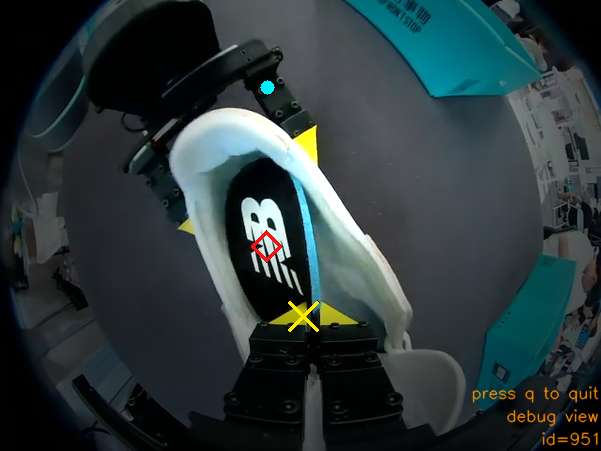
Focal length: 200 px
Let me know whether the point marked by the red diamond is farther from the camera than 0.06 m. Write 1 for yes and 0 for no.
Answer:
1
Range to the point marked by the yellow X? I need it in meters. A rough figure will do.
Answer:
I'd say 0.10 m.
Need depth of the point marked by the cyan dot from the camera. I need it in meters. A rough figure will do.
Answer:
Looks like 0.10 m.
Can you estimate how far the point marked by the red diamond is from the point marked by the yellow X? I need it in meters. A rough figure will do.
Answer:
Somewhere around 0.04 m.
